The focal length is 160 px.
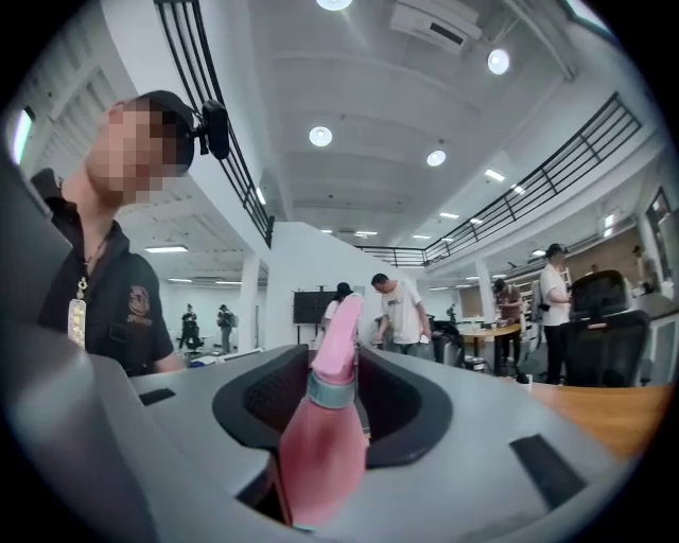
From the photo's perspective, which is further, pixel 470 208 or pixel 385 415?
pixel 470 208

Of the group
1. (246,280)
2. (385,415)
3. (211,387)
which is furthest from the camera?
(246,280)

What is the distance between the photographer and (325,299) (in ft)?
10.666

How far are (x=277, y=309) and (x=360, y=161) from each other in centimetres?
417.5

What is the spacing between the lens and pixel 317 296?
10.720 ft

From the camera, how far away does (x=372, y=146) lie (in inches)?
131.45

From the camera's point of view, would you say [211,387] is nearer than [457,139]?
Yes

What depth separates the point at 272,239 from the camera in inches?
146.20

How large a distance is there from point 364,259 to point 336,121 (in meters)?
3.216

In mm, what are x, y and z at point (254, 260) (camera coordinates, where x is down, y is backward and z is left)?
(-167, -2792, 1517)

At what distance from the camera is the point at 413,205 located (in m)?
5.076

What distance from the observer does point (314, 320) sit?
3114 mm

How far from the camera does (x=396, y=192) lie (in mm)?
4649

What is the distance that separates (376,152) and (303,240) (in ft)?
9.503

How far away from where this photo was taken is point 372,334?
3260mm

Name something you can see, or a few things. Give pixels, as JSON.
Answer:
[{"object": "teal collar", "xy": [331, 389]}]

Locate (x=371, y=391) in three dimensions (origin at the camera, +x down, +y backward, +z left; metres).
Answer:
(0.074, -0.082, -0.022)

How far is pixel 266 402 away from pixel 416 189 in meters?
5.693
